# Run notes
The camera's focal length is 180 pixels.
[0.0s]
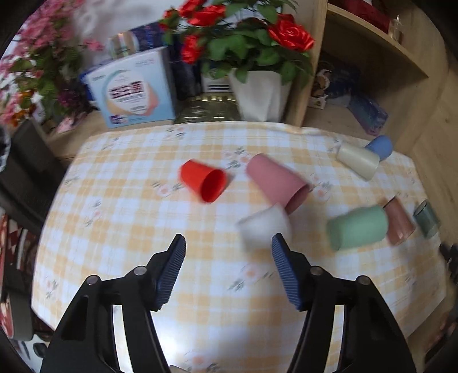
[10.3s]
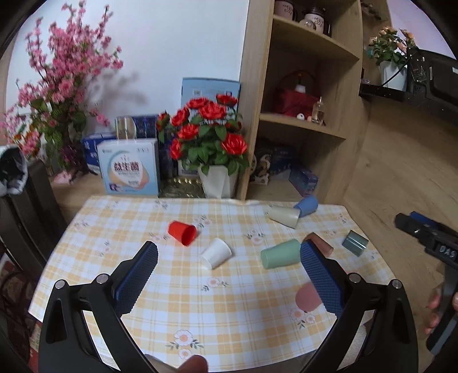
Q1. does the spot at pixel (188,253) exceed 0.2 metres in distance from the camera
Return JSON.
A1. {"estimate": true}

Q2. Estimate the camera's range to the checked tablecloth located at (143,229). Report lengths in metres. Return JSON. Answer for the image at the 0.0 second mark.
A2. {"estimate_m": 0.279}

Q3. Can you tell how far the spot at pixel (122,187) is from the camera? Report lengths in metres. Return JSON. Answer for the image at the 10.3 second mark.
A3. {"estimate_m": 0.688}

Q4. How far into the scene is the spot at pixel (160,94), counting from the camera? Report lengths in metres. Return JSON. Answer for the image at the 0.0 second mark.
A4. {"estimate_m": 0.431}

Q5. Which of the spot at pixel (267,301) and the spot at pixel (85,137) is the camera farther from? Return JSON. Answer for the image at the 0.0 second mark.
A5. {"estimate": "spot at pixel (85,137)"}

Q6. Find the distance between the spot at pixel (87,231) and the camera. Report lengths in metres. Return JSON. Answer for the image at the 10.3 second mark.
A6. {"estimate_m": 0.445}

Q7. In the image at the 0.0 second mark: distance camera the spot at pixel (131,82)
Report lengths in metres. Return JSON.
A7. {"estimate_m": 0.381}

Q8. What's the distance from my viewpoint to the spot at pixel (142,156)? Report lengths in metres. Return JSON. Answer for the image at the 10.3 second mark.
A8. {"estimate_m": 0.636}

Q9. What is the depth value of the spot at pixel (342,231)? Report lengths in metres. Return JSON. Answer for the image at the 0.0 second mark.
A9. {"estimate_m": 0.221}

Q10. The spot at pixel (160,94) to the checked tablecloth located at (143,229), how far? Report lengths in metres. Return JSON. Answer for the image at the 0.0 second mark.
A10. {"estimate_m": 0.382}

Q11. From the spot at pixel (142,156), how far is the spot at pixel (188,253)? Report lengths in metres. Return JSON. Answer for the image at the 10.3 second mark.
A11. {"estimate_m": 0.423}

